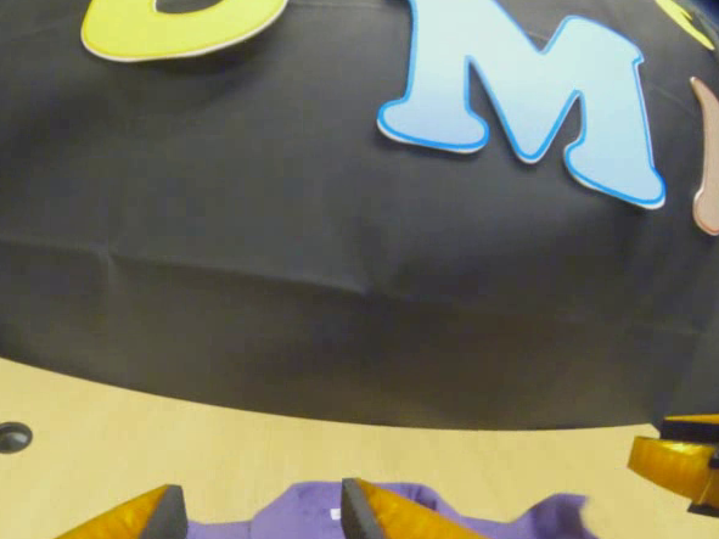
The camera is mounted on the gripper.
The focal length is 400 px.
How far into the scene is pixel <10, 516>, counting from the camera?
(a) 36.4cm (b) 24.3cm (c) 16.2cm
(c)
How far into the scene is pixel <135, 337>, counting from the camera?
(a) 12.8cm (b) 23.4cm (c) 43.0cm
(c)
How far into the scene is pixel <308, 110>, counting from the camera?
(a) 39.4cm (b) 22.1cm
(a)
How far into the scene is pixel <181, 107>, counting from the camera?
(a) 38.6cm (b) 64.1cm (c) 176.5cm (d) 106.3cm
(a)
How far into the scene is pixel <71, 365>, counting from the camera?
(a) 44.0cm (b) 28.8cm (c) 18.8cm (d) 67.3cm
(a)
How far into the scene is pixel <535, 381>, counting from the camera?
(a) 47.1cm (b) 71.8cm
(a)
